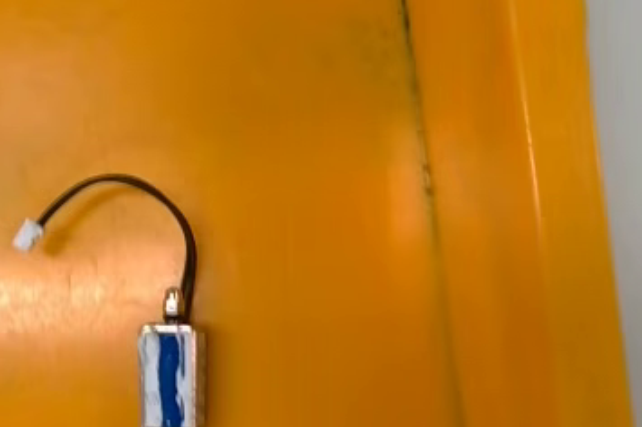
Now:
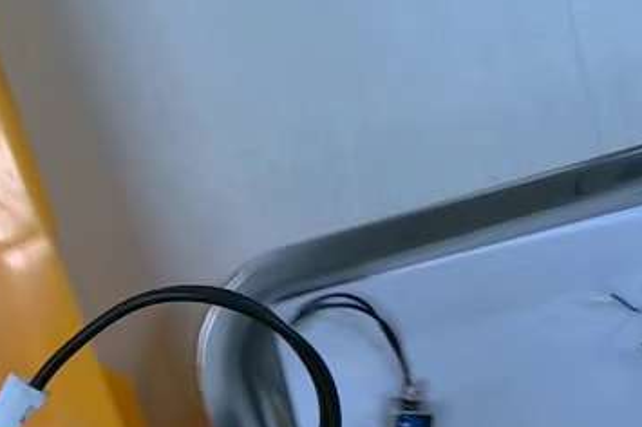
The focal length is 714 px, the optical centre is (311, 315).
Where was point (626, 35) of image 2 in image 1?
out of view
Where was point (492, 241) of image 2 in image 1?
out of view
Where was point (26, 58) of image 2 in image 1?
hidden
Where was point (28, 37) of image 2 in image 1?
hidden
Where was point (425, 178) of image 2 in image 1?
out of view
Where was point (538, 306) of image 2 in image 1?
out of view
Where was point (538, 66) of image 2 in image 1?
out of view
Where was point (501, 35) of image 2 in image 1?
out of view
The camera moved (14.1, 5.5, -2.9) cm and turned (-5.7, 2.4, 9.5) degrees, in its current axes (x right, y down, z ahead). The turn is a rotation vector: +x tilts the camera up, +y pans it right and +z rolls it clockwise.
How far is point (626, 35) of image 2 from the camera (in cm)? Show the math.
Same point in image 1: out of view, so can't triangulate
Depth ≈ 26.3 cm
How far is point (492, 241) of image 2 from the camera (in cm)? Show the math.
Same point in image 1: out of view, so can't triangulate
Depth ≈ 26.3 cm
